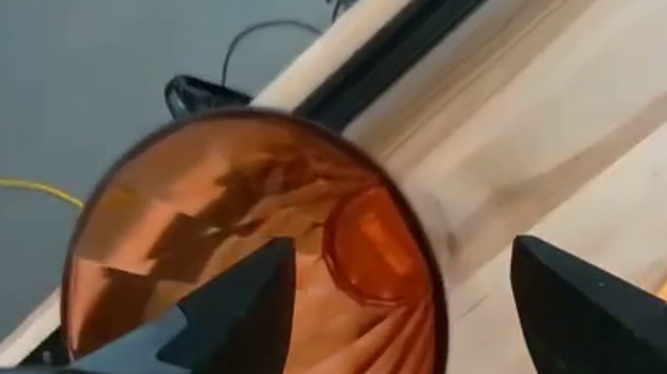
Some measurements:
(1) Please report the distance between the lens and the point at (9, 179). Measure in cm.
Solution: 148.2 cm.
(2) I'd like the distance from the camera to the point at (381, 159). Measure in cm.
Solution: 26.1 cm.
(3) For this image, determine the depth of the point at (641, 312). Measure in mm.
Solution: 71 mm.
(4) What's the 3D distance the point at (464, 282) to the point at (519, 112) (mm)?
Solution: 84 mm.
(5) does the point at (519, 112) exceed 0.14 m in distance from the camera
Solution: Yes.
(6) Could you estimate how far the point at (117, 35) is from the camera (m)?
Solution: 1.373 m.
